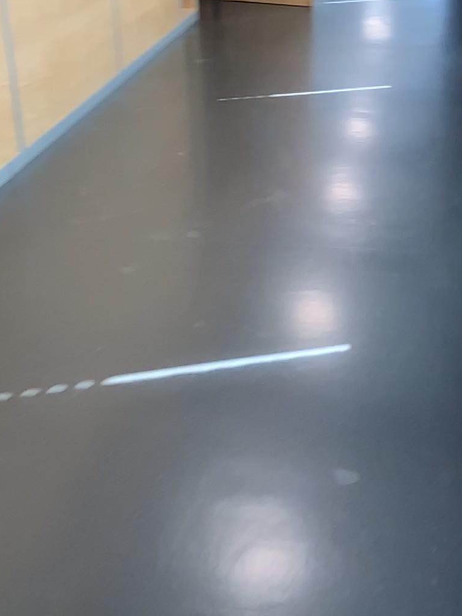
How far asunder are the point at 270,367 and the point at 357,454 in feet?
1.63

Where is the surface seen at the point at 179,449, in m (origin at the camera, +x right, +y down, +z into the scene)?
(-0.14, 0.38, 2.67)

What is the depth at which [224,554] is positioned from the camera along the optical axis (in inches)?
90.9

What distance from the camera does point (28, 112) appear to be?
486 cm

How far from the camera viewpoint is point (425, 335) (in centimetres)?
315

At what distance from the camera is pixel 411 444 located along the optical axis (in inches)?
104

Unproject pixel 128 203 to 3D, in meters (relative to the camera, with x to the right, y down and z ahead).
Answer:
(-0.45, -0.46, 4.26)

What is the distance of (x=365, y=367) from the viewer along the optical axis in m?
3.00

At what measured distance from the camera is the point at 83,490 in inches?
99.5

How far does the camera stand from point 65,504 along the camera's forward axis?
2.48 metres

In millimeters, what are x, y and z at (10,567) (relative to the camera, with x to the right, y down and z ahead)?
(-492, 577, 2288)

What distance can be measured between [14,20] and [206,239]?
1.59m

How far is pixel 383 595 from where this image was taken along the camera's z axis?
2170 millimetres

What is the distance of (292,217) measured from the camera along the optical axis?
405cm
